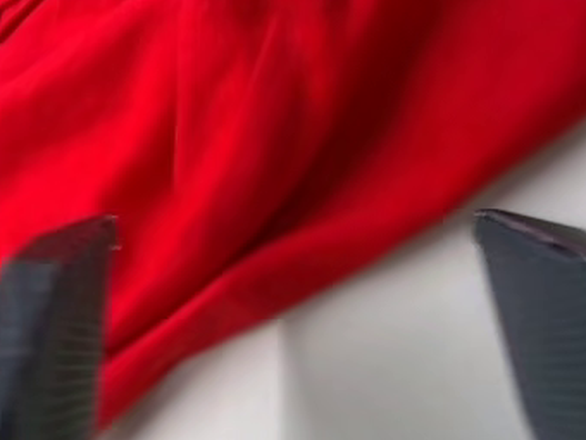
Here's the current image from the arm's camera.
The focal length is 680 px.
the spot at (93,237) to the spot at (554,125) dist (centimetres): 7
range to the spot at (188,228) (centimetres): 11
est. distance the spot at (224,97) to the spot at (554,240) (centimetres): 6
depth at the spot at (224,97) (centimetres): 11
measured depth of the spot at (93,237) (centimetres): 8
larger camera distance the spot at (214,144) or the spot at (40,118): spot at (40,118)
